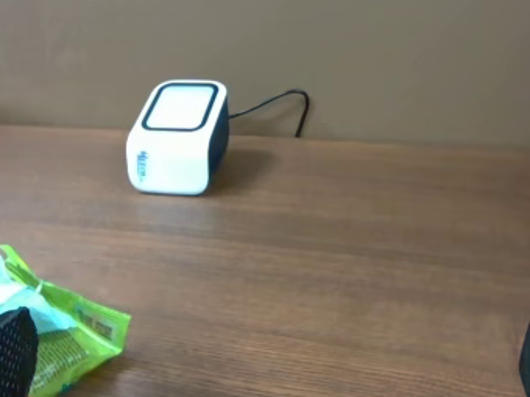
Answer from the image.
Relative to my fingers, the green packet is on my left.
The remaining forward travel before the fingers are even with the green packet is 0.155 m.
